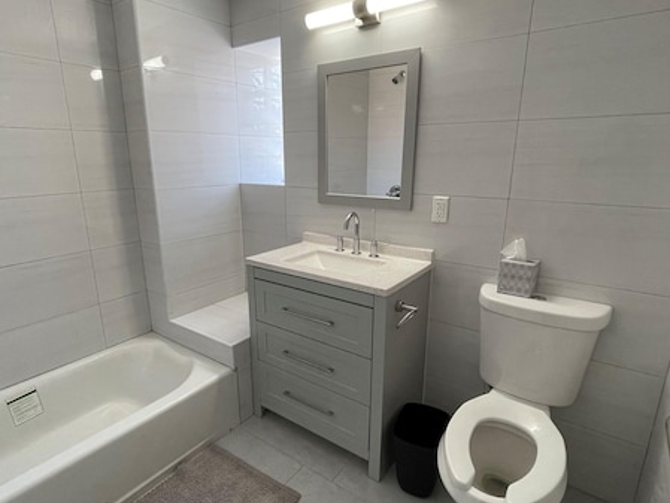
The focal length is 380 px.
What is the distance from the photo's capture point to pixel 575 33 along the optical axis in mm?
1367

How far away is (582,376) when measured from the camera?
4.66ft

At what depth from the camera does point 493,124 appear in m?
1.56

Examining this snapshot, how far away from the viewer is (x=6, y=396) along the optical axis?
1648mm

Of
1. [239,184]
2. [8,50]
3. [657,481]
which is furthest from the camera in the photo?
[239,184]

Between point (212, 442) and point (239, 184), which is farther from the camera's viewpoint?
point (239, 184)

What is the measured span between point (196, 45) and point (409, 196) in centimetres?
139

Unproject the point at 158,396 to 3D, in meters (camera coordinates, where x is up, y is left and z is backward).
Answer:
(-0.80, 0.97, -2.01)

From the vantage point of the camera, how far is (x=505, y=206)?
1.59 metres

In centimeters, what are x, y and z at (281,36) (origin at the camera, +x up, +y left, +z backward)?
(111, 29, -200)

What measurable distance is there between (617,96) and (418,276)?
90cm

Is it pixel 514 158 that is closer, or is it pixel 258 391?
pixel 514 158

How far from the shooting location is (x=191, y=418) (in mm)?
1711

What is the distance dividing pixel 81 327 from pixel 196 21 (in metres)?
1.73

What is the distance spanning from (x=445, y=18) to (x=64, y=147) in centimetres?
179

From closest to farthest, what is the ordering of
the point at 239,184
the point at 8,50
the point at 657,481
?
the point at 657,481, the point at 8,50, the point at 239,184

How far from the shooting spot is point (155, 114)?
1890mm

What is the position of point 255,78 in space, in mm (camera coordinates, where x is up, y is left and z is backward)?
(1059, 497, -2347)

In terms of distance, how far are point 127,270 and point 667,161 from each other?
240 centimetres

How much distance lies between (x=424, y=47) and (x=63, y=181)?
1.76 meters

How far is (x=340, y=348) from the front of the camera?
1.60 metres

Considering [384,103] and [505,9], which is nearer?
[505,9]

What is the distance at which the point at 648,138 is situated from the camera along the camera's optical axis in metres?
1.31
